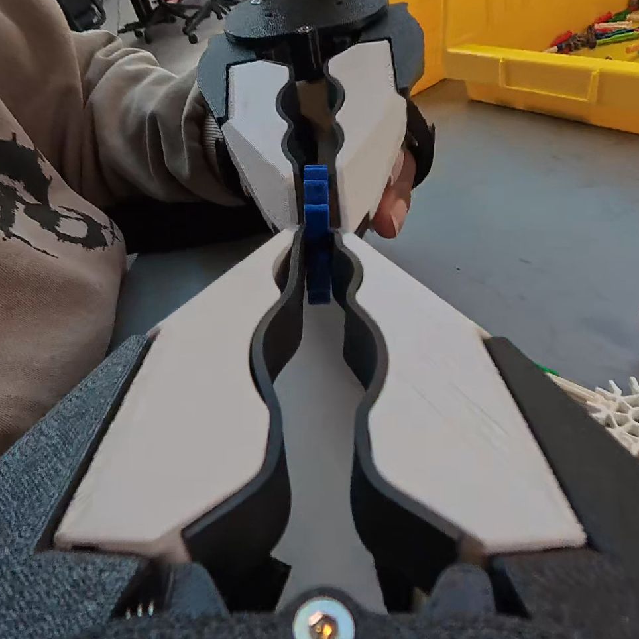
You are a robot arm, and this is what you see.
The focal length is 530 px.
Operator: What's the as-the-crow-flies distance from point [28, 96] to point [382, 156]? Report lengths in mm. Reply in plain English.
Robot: Going straight from point [28, 96] to point [382, 156] covers 278 mm.
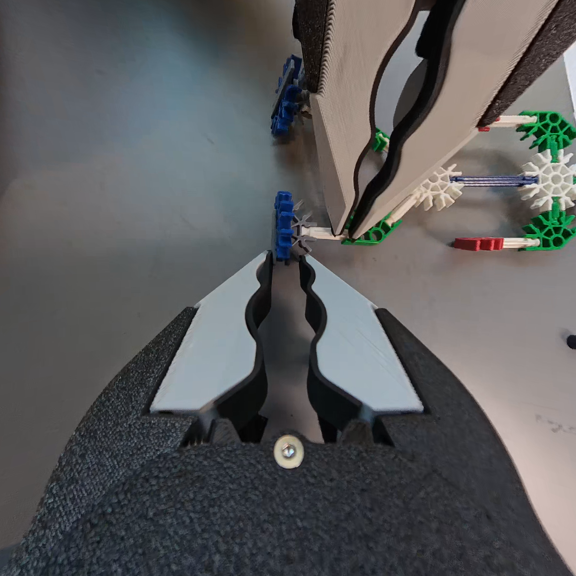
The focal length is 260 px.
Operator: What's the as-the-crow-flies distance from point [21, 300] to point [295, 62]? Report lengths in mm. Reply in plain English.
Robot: Going straight from point [21, 300] to point [295, 62] covers 197 mm.
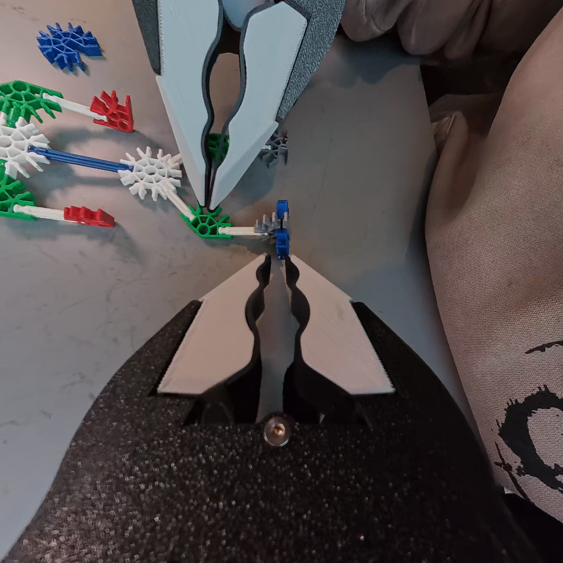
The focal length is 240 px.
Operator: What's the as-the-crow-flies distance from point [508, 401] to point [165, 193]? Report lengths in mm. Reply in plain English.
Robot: Going straight from point [508, 401] to point [165, 193] covers 248 mm.
